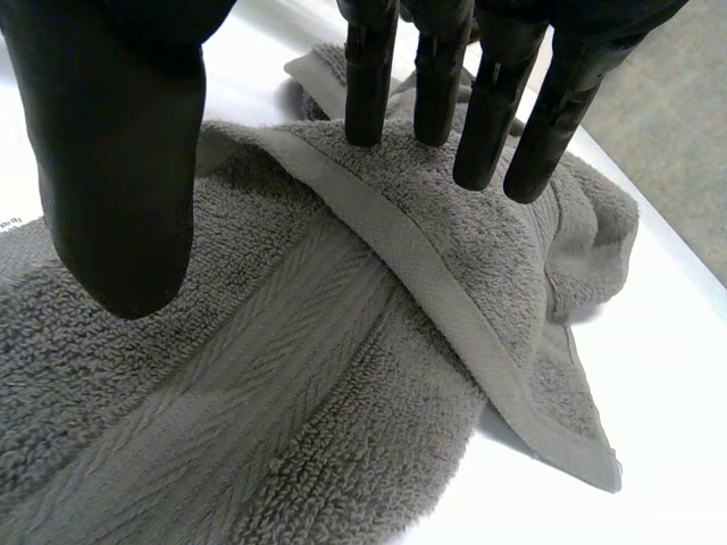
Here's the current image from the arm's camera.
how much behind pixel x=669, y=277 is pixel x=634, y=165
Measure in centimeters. Around 25.1 centimeters
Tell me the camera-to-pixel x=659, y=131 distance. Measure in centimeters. Around 79.5 centimeters
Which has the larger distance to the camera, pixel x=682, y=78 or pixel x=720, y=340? Pixel x=682, y=78
